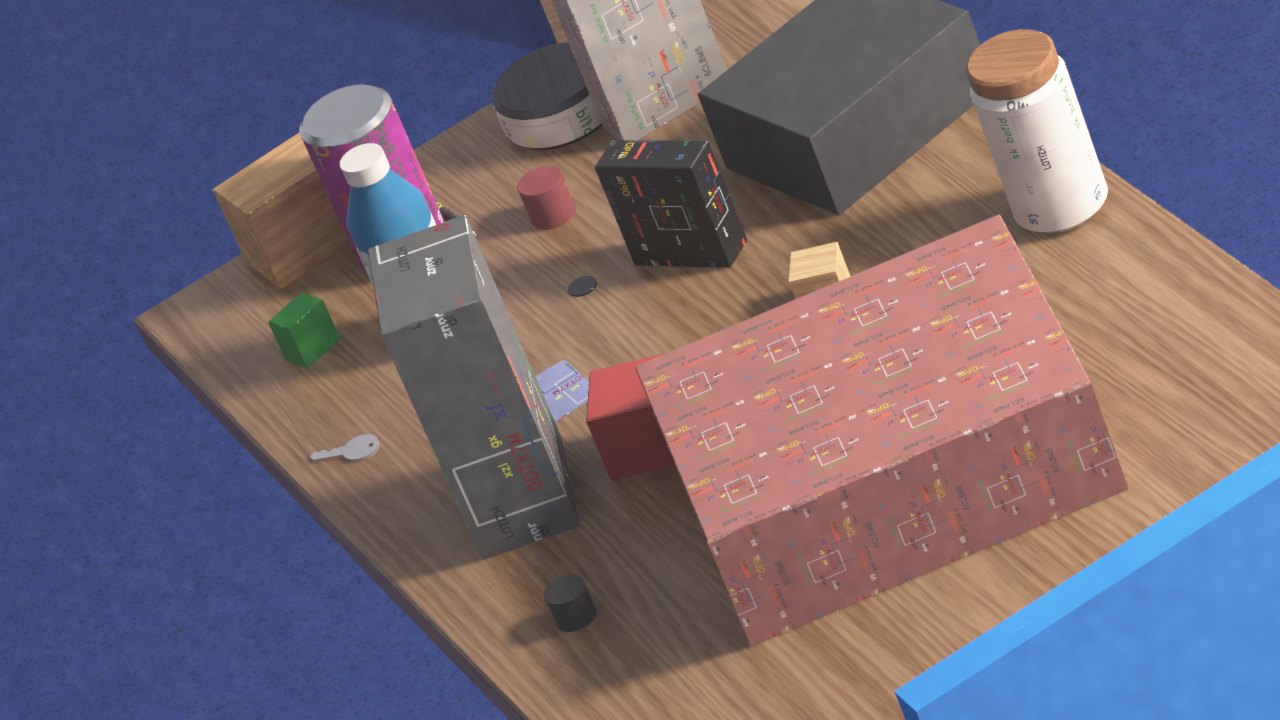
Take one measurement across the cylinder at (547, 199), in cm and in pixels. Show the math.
Real size ≈ 4.2 cm
Edges: (535, 169), (558, 226)
Size in pixels = √((558 - 535)² + (226 - 169)²) = 61 px
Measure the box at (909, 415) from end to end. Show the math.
Real size ≈ 24.7 cm
Edges: (693, 506), (1071, 348)
Size in pixels = √((1071 - 693)² + (506 - 348)²) = 410 px
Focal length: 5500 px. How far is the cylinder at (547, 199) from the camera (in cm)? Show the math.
Depth = focal length · real size / size in pixels = 5500 · 4.2 / 61 = 378.7 cm
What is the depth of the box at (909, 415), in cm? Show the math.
Depth = focal length · real size / size in pixels = 5500 · 24.7 / 410 = 331.3 cm
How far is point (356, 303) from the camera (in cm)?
375.9
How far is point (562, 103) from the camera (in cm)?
380.6
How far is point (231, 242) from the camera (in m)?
5.50
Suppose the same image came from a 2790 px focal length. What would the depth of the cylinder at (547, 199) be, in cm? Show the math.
Depth = focal length · real size / size in pixels = 2790 · 4.2 / 61 = 192.1 cm
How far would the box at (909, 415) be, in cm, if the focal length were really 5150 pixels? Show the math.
Depth = focal length · real size / size in pixels = 5150 · 24.7 / 410 = 310.3 cm
